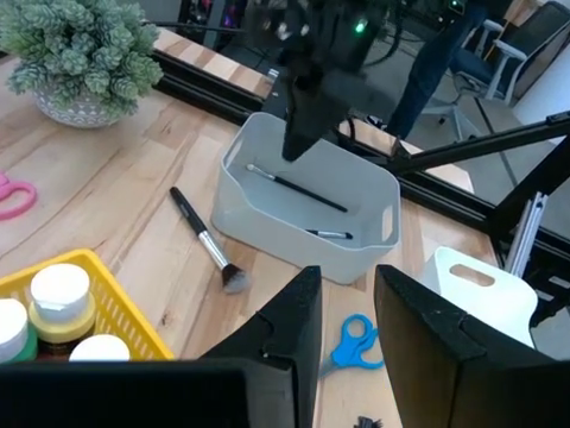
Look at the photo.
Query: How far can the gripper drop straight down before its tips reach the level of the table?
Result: 23.6 cm
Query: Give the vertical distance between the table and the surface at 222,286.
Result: 0.0 cm
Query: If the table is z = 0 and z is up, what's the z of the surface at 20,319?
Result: 10.5 cm
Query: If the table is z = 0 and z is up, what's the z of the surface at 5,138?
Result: 0.0 cm
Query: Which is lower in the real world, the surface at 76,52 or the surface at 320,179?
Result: The surface at 320,179
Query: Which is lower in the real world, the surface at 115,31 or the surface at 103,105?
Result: The surface at 103,105
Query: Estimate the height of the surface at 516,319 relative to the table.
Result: 5.3 cm
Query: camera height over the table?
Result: 31.5 cm
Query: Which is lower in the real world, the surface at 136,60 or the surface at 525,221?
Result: The surface at 525,221
